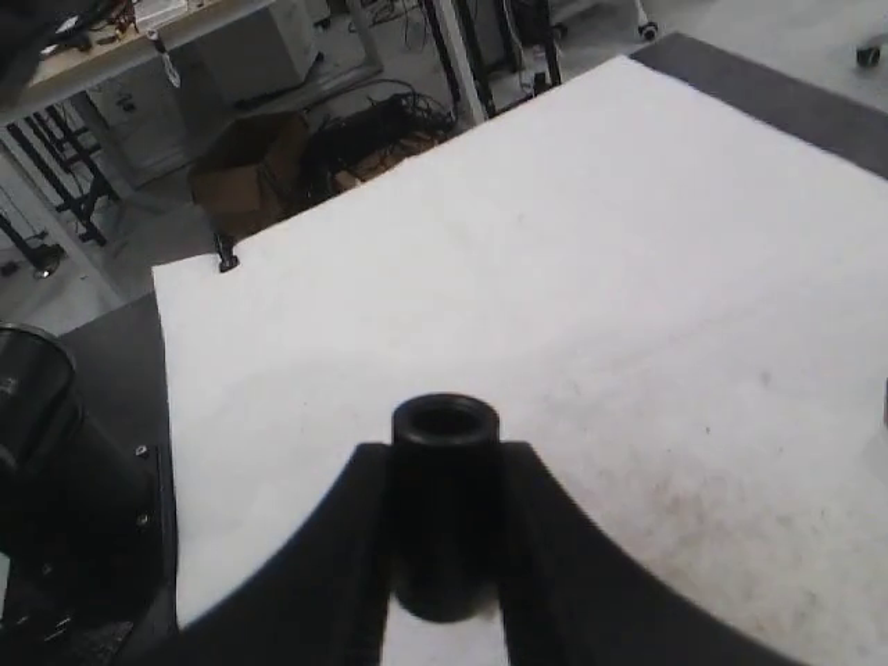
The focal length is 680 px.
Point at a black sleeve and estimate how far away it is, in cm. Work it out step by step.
Pixel: (444, 507)
Edges: (447, 393), (447, 622)
Size in the image = 622 − 393 = 229 px
Real size ≈ 3.7 cm
Depth = focal length × real size ÷ size in the image = 680 × 3.7 ÷ 229 = 11.0 cm
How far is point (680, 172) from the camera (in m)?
0.628
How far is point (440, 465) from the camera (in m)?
0.105
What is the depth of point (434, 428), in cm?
11.2
